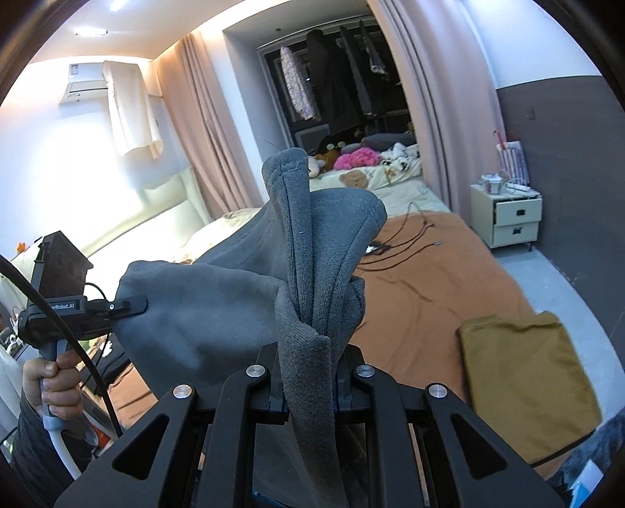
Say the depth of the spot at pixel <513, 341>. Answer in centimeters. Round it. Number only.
31
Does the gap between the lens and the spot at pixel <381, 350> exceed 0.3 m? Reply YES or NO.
YES.
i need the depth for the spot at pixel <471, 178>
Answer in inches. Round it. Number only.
57
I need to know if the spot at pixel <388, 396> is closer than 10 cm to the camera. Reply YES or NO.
YES.
